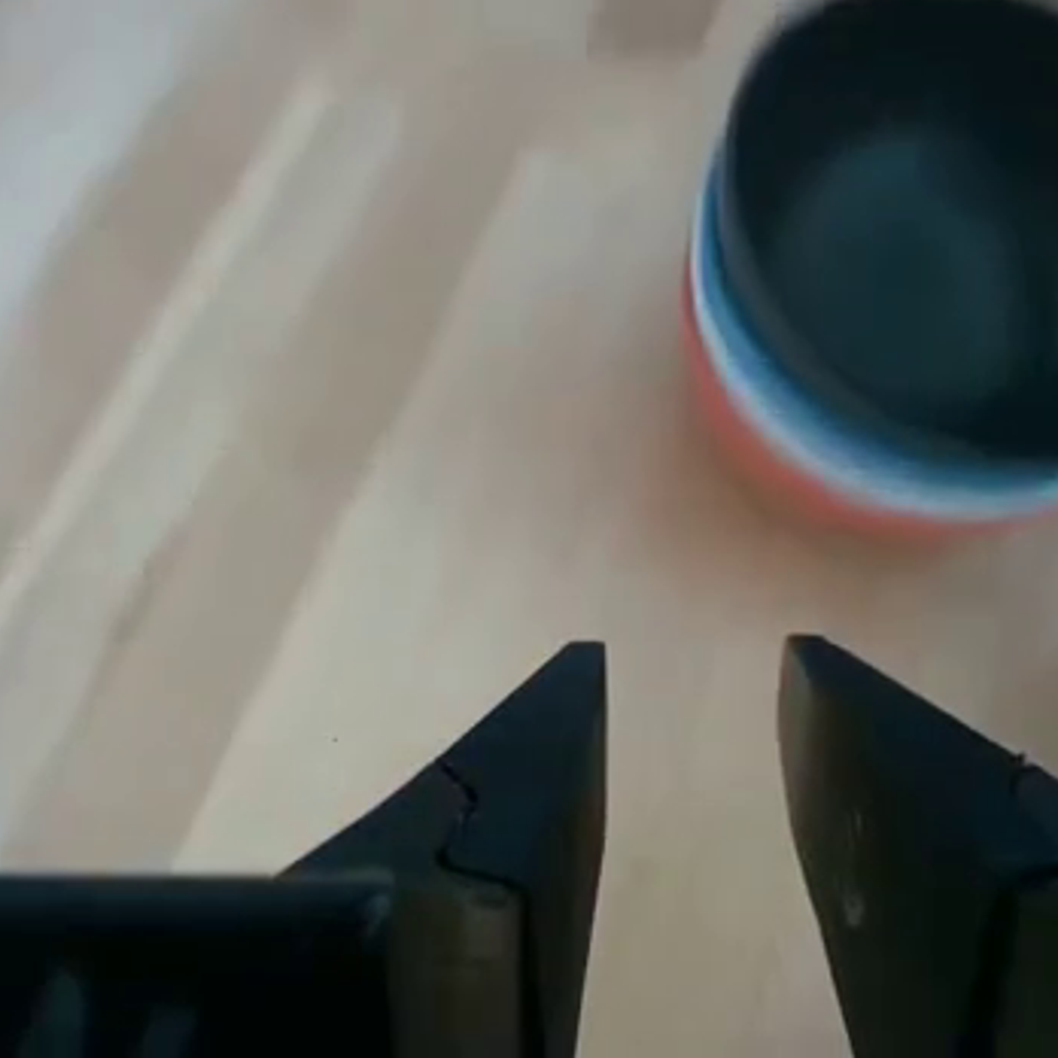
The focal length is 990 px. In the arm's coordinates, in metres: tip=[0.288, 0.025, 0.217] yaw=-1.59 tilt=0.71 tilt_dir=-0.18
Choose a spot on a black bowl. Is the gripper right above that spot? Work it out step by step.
Black bowl: pixel (977, 226)
Where the gripper would land: (530, 819)
Offset right in the image ≈ 0.135 m
Offset up in the image ≈ 0.177 m
Image right, in the arm's axes = (cos(yaw), sin(yaw)) = (cos(-1.59), sin(-1.59)) = (-0.019, -1.000)
Image up, in the arm's axes = (-sin(yaw), cos(yaw)) = (1.000, -0.019)
Move = offset right * image right + offset up * image up = 0.135 * (-0.019, -1.000) + 0.177 * (1.000, -0.019) = (0.174, -0.138) m
Goal = tip + move = (0.288, 0.025) + (0.174, -0.138) = (0.462, -0.113) m
Distance to move = sqrt(0.174^2 + (-0.138)^2) = 0.222 m
Lined up (within 0.02 m)? 0.222 >= 0.02, so no
